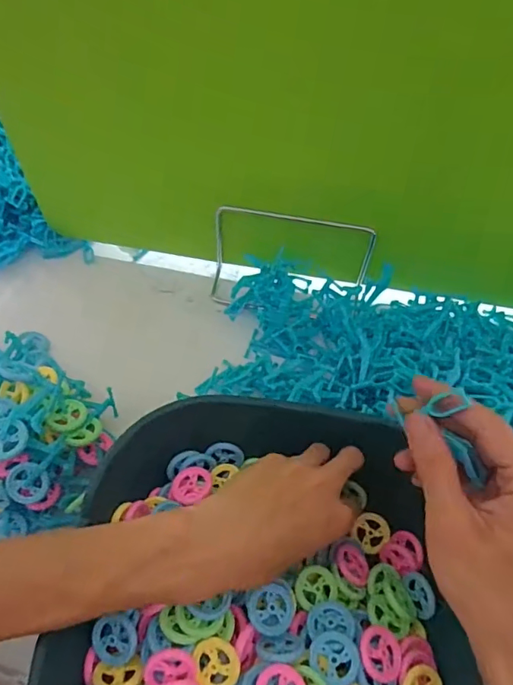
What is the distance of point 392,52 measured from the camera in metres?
0.862

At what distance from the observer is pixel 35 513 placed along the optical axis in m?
0.370

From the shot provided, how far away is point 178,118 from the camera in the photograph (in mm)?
807

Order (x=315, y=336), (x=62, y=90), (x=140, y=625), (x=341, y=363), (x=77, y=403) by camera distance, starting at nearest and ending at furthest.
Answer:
(x=140, y=625)
(x=77, y=403)
(x=341, y=363)
(x=315, y=336)
(x=62, y=90)

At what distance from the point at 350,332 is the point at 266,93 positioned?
0.596 meters

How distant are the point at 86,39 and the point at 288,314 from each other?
1.651ft

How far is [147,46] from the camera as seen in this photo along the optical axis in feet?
2.463

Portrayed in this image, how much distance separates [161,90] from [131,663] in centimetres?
76.8

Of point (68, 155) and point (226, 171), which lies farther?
point (226, 171)

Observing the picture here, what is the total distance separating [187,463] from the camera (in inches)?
14.37

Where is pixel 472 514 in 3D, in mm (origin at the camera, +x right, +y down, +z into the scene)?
(104, 83, 239)

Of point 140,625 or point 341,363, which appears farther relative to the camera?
point 341,363

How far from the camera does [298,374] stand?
0.430 m

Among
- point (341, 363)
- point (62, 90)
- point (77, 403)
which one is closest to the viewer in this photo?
point (77, 403)

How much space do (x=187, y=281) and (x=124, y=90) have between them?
0.402 meters

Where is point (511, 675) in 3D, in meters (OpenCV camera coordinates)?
(0.113, 0.147, 0.216)

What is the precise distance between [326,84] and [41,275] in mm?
628

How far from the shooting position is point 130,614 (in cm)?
29.3

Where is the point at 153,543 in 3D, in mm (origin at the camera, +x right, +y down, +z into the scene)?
(-56, 109, 263)

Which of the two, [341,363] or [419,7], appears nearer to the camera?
[341,363]

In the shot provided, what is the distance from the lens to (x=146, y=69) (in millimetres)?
760

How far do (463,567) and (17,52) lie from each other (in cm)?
72.0

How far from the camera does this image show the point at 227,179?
879 millimetres
